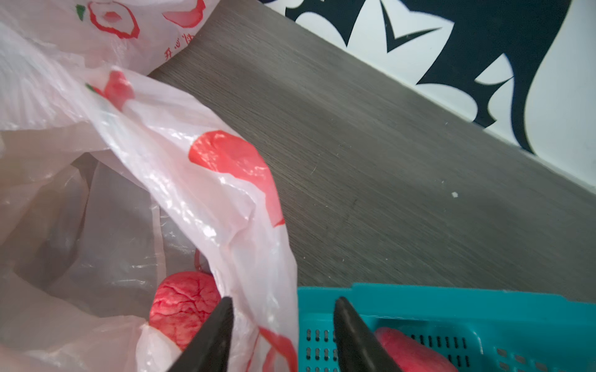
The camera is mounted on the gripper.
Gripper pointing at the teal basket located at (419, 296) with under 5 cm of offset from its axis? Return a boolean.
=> false
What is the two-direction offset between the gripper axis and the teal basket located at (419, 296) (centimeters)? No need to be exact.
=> right: 8 and down: 3
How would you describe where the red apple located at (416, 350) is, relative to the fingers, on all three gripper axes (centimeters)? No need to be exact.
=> right: 10, down: 10 and forward: 3
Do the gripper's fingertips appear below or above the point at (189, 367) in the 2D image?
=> above
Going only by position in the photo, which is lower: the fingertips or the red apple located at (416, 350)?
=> the red apple located at (416, 350)
